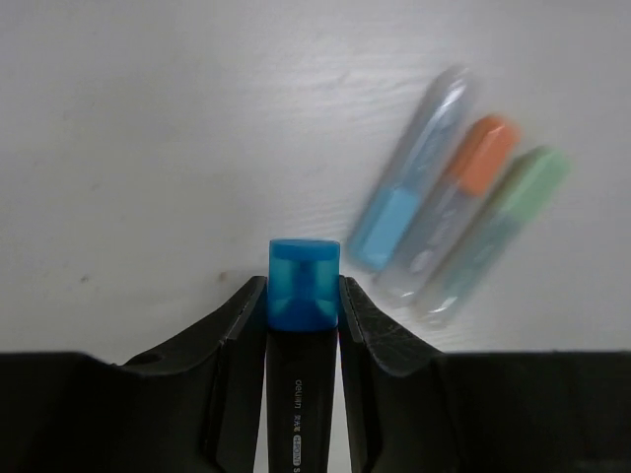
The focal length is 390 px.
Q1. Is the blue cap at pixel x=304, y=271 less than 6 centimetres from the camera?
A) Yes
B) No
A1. B) No

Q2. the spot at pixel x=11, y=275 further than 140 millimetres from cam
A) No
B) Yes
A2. B) Yes

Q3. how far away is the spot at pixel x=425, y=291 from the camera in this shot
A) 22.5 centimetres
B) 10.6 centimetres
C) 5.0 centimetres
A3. A) 22.5 centimetres

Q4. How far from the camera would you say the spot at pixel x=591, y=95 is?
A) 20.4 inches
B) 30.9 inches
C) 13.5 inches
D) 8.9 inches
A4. D) 8.9 inches

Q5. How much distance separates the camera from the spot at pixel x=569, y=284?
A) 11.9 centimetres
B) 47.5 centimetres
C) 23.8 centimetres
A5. C) 23.8 centimetres

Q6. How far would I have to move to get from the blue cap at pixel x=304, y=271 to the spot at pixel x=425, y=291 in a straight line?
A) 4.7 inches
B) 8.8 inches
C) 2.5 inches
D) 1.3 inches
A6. A) 4.7 inches

